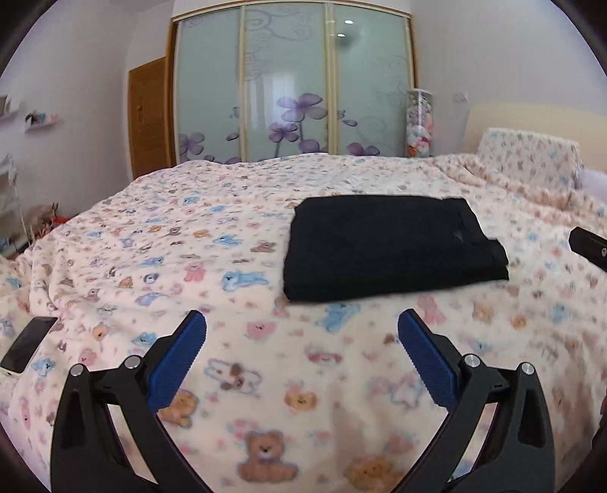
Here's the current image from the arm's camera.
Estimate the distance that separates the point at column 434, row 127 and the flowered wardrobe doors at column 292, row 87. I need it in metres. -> Around 1.414 meters.
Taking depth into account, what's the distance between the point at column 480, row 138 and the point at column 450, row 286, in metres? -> Around 1.477 meters.
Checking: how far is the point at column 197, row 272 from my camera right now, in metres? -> Around 0.277 meters.
